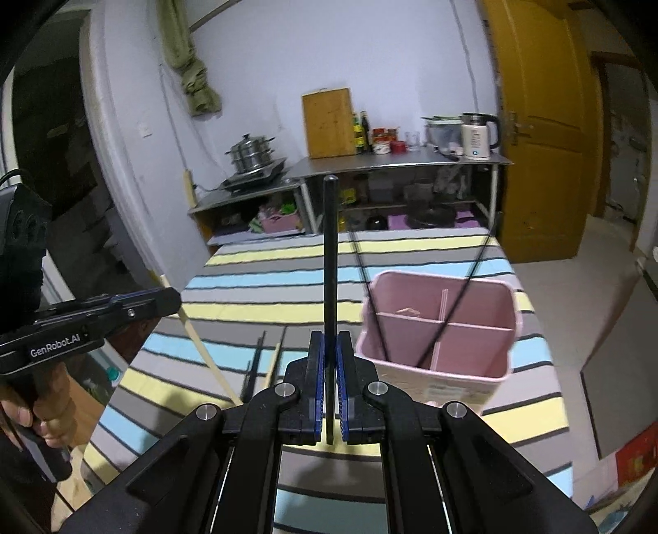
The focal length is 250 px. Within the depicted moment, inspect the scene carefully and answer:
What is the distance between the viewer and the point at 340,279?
49.3 cm

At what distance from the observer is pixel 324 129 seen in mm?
1384

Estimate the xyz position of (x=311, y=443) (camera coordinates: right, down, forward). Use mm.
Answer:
(-4, 49, 63)

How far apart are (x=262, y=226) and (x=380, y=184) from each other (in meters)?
0.754

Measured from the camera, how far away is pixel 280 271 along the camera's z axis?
562mm

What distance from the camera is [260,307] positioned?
18.74 inches

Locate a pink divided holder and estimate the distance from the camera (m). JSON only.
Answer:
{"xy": [442, 281], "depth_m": 0.244}

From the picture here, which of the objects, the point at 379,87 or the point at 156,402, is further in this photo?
the point at 379,87

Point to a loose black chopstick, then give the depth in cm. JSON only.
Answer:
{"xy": [253, 370], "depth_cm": 35.9}

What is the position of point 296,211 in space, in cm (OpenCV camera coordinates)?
(-16.4, -34.3, 133.6)

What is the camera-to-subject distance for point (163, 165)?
1.125 metres

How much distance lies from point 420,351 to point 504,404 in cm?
14.7

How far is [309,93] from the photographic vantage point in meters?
1.276

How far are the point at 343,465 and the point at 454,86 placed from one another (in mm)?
1798

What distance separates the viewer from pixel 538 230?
1.194 metres

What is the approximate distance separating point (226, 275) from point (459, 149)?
1243 millimetres

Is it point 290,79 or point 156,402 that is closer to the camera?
point 156,402

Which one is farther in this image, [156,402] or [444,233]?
[444,233]

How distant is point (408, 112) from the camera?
1.267 meters
